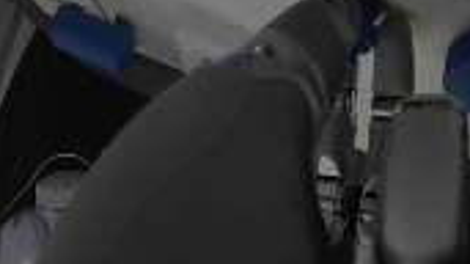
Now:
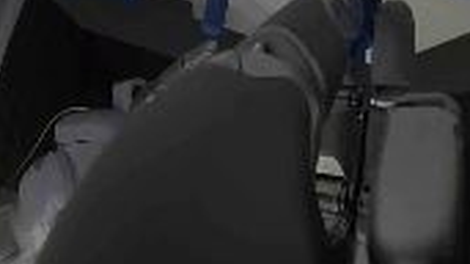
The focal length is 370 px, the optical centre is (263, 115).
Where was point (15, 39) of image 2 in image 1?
[25, 58]
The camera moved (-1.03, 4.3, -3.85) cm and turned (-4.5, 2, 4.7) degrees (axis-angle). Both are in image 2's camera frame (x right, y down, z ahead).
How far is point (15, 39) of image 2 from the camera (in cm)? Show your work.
Match in image 1: (25, 58)
Lens distortion: too large to triangulate
Depth ≈ 127.8 cm
